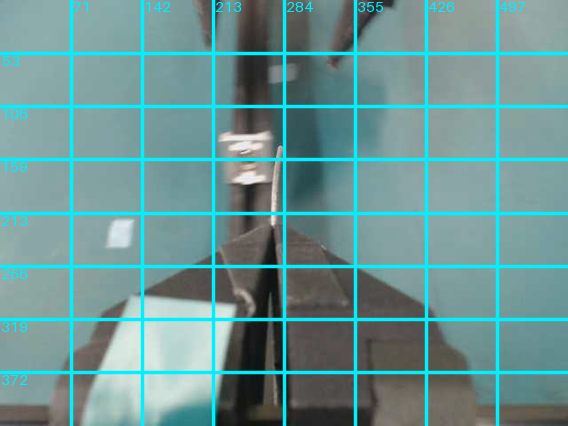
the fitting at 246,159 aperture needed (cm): 2.0
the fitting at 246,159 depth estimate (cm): 24.6
